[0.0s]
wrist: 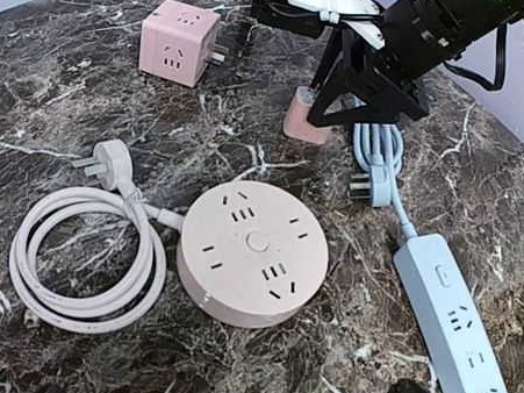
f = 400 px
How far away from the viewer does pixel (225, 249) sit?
~251 mm
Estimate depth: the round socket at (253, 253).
~255 mm
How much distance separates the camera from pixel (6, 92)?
~311 mm
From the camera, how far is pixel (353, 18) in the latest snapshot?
~263 mm
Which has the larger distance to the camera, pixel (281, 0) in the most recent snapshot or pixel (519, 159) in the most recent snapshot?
pixel (519, 159) in the most recent snapshot
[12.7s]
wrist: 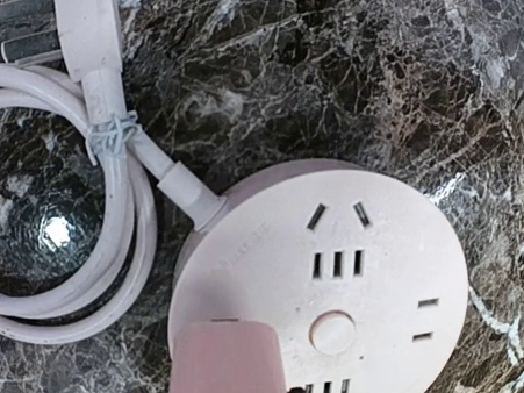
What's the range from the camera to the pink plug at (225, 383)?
~77 mm
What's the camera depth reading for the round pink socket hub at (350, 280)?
~111 mm
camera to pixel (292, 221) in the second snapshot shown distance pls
~106 mm
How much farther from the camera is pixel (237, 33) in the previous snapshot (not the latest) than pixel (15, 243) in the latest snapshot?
331 mm
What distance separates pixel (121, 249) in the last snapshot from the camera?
~120 mm
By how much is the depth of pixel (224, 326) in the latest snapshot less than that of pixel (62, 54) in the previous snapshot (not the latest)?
269 mm
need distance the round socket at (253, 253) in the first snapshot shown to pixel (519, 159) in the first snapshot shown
~446 mm
